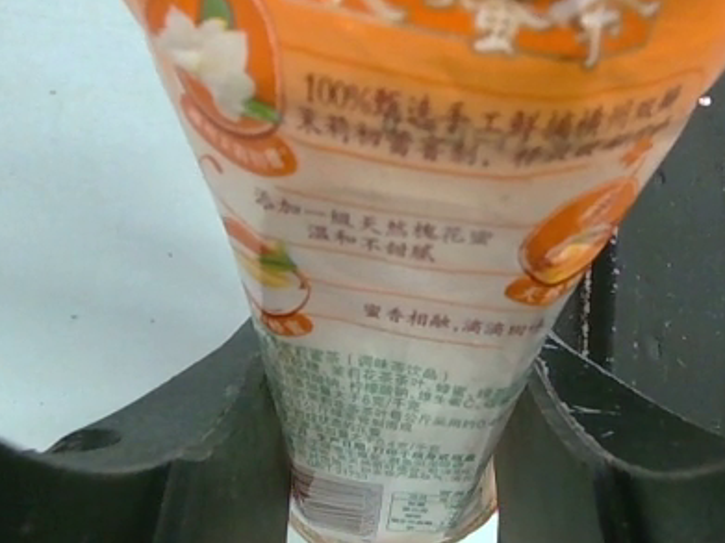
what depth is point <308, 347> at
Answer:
Its depth is about 0.084 m.
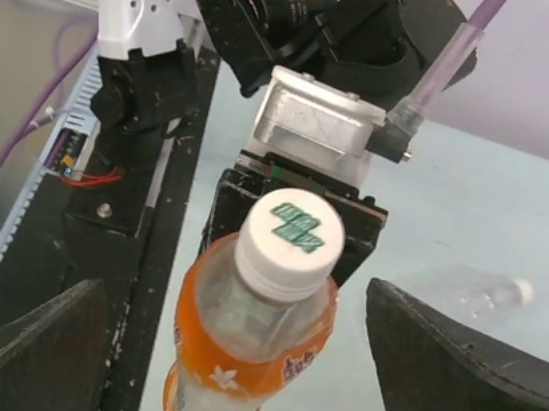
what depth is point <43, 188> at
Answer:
Its depth is about 0.509 m.
